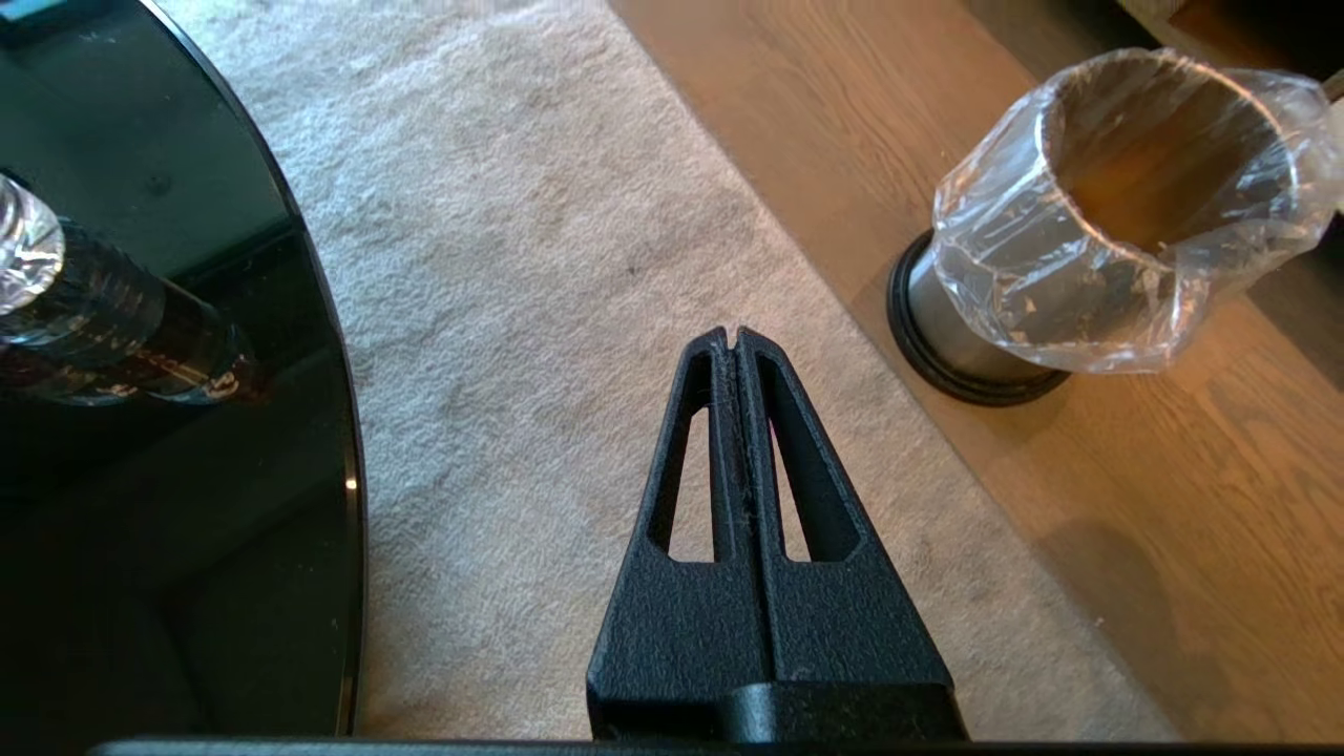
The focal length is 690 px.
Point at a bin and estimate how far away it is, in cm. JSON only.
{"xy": [1051, 284], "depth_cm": 50.2}
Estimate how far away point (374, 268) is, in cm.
80.3
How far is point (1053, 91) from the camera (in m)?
0.53
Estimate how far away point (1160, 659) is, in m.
0.71
